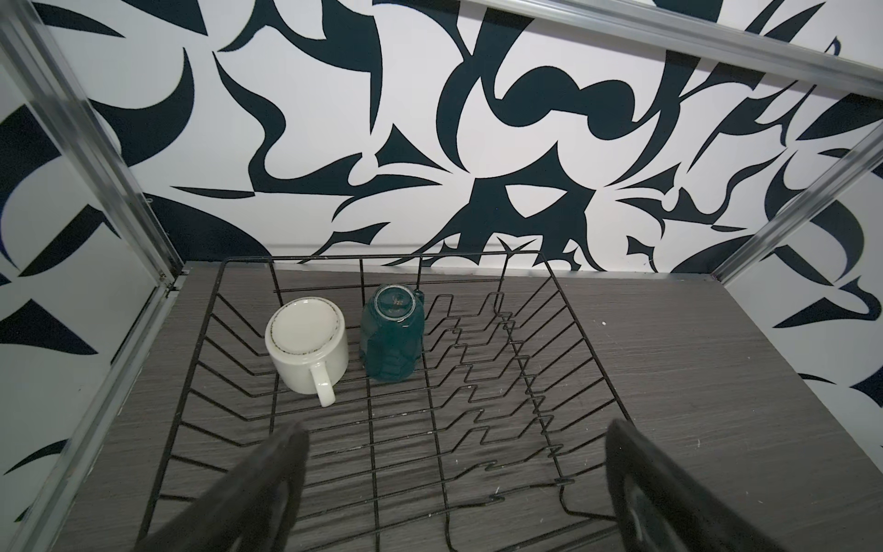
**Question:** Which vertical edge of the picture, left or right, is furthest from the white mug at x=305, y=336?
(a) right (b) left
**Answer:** (a) right

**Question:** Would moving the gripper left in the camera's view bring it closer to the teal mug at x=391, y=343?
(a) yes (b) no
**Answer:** (a) yes

